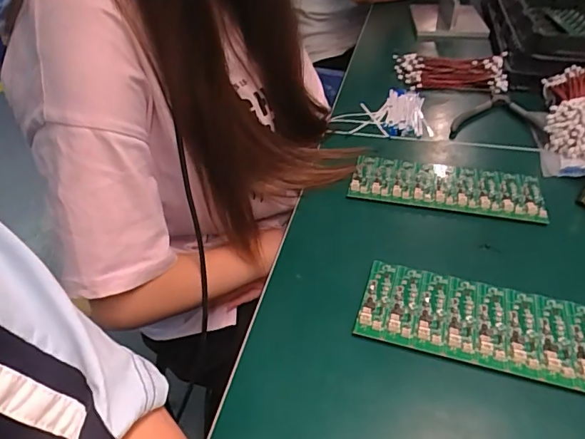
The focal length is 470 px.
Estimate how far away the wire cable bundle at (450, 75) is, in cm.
72.5
